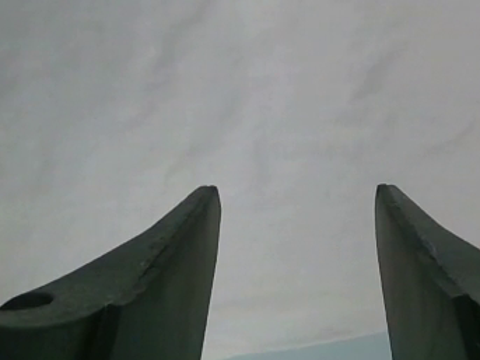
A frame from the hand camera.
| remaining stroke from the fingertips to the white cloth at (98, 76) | 80 millimeters |
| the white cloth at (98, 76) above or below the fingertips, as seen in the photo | above |
